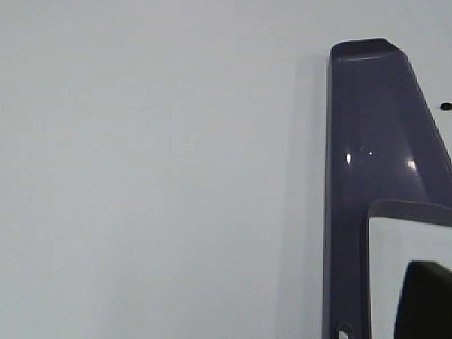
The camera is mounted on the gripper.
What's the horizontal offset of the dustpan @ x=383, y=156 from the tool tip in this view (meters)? right by 0.173
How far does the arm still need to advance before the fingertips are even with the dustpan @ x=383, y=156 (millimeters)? 323
